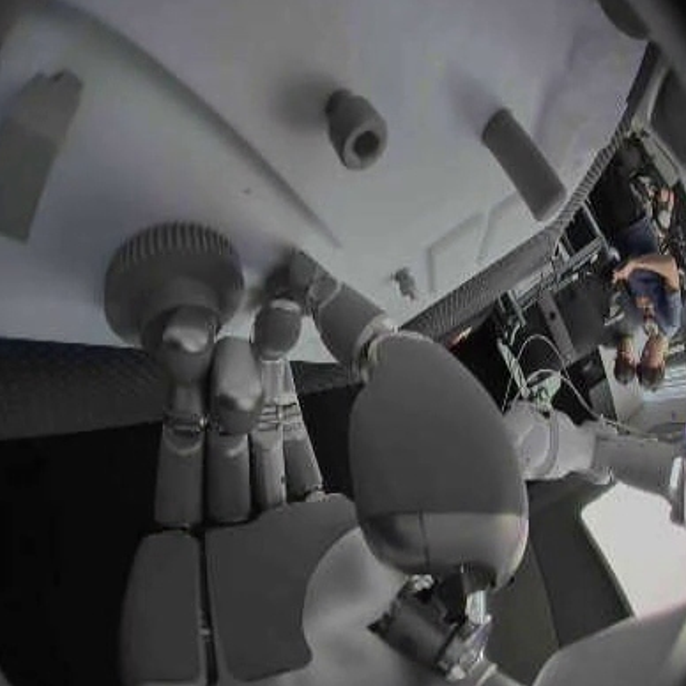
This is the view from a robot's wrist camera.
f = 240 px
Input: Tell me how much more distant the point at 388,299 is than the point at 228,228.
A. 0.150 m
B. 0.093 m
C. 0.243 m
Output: A
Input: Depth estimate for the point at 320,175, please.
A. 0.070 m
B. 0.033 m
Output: A
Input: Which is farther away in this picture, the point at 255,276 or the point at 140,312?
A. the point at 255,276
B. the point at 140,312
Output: A
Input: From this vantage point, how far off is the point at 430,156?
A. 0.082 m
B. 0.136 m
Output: A
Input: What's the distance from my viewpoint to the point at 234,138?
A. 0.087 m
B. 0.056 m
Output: B
